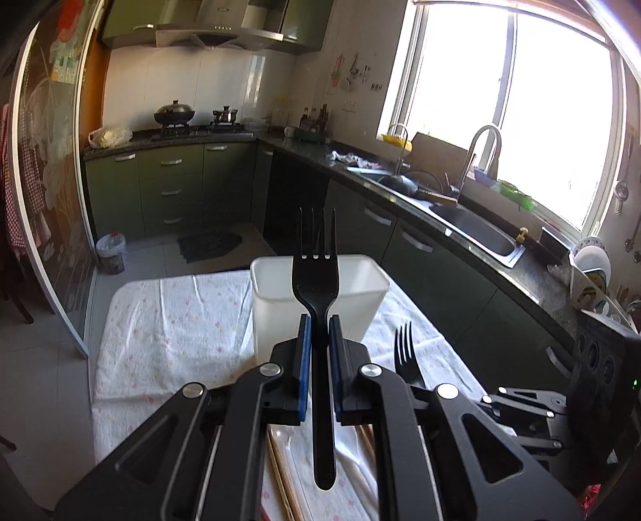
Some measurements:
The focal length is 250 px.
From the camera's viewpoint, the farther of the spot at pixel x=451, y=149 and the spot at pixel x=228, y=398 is the spot at pixel x=451, y=149.
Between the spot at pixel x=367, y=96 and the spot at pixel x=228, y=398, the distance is 185 cm.
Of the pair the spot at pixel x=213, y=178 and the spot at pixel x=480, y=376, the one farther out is the spot at pixel x=213, y=178.
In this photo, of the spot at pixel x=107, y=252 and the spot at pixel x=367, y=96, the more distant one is the spot at pixel x=367, y=96.
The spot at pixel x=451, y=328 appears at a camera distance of 69 cm.
